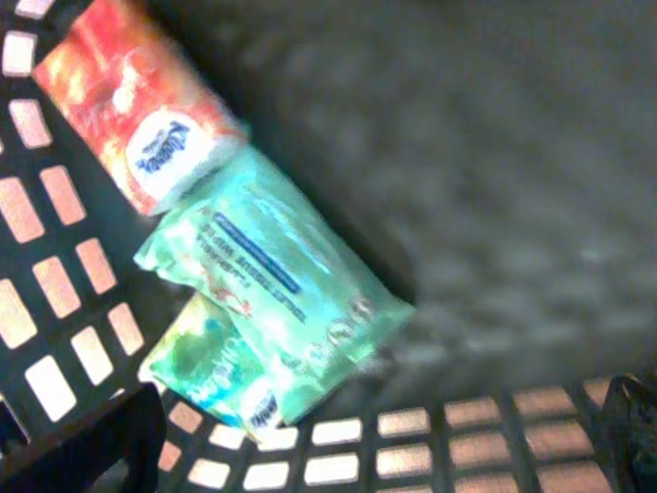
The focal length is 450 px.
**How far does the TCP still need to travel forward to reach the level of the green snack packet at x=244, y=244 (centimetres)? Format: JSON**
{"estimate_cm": 10.9}

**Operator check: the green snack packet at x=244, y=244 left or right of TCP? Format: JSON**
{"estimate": "left"}

